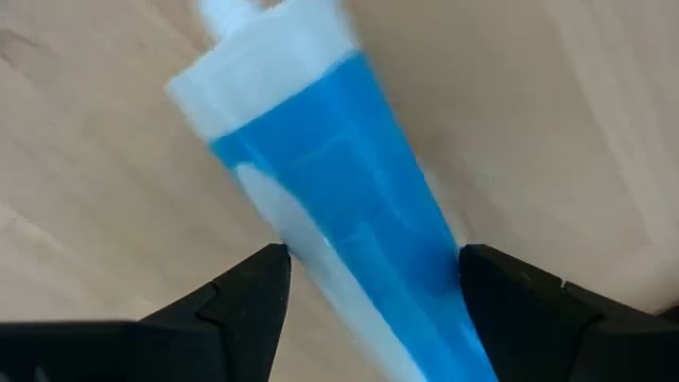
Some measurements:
The camera's distance to the surface at (324, 204) comes out to 9.7cm.
The estimated depth of the surface at (405, 283) from the camera is 10.5cm.
Of the pair the surface at (19, 283) and the surface at (328, 191), the one farther out is the surface at (19, 283).
Looking through the camera, the surface at (435, 138) is about 13.3cm away.
The camera's distance to the surface at (9, 110) comes out to 11.5cm.
